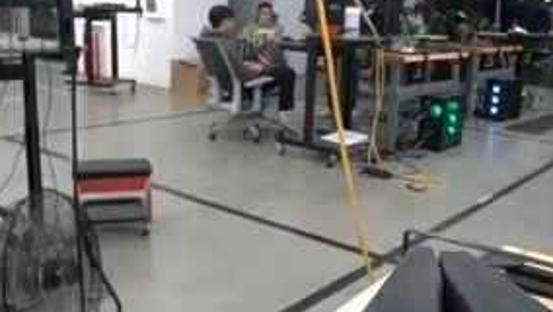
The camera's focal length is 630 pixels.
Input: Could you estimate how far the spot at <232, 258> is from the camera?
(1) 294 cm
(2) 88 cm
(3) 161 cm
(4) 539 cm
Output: (1)
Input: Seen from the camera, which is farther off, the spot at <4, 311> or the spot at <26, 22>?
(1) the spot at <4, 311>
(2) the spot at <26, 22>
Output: (2)
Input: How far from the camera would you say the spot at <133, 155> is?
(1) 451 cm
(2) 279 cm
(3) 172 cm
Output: (1)
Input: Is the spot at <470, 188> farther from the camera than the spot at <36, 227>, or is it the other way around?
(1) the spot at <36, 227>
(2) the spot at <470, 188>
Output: (2)
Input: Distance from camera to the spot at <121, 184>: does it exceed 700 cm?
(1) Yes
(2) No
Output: (2)
